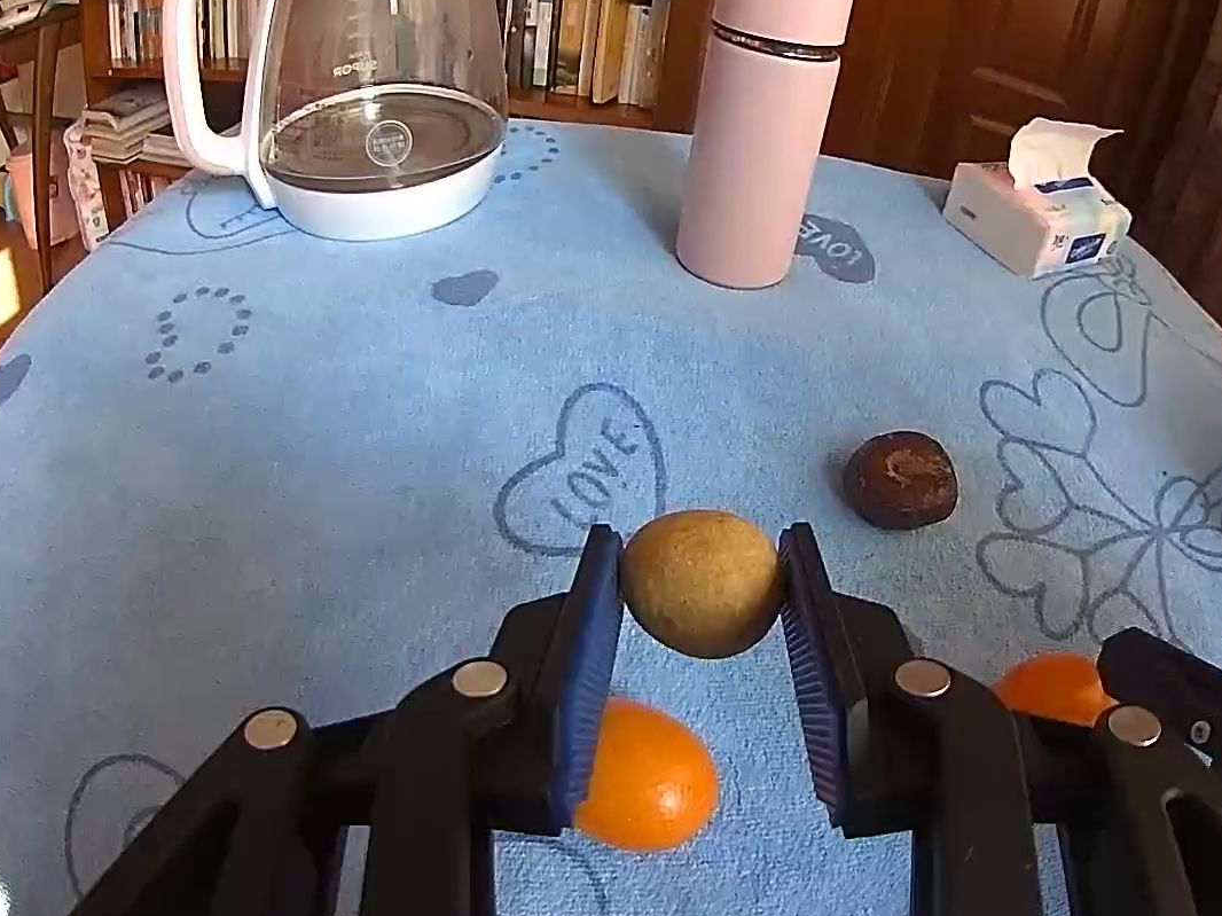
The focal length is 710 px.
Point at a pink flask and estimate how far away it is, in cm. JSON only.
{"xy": [780, 18], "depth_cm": 28.0}
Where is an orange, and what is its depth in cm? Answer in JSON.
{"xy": [652, 790], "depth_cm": 13.5}
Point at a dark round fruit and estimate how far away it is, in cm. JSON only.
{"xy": [901, 479], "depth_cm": 24.3}
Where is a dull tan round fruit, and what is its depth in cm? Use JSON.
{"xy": [697, 578], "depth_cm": 10.7}
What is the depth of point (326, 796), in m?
0.060
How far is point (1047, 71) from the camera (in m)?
1.055
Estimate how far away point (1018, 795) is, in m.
0.056
